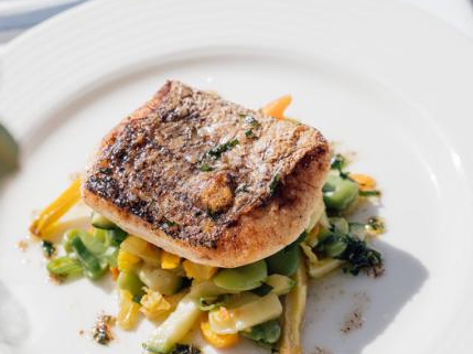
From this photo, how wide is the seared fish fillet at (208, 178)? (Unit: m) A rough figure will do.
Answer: approximately 0.06m
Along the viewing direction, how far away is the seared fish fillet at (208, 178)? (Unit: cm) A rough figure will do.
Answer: approximately 55cm
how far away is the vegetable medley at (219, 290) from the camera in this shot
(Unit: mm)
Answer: approximately 555mm
